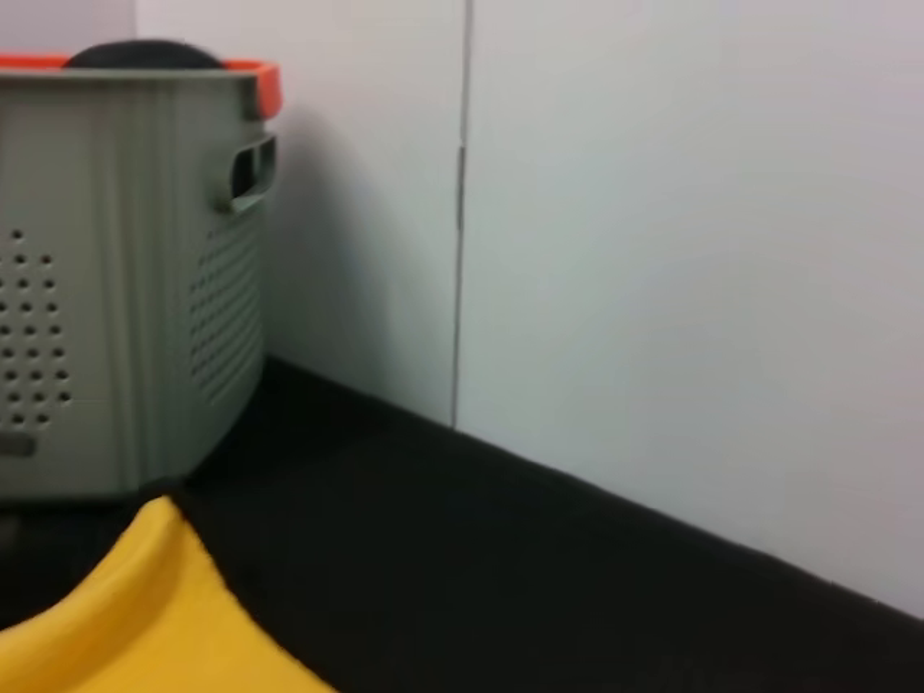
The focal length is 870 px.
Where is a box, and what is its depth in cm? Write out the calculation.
Position in the image: (129, 289)
Edge pixels: (140, 65), (140, 488)
Size in pixels = 488 - 65 = 423 px
Real size ≈ 18.8 cm
Depth = focal length × real size / size in pixels = 870 × 18.8 / 423 = 38.7 cm
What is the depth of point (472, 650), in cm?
32.6
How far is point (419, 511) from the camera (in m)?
0.430
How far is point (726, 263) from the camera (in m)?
0.380
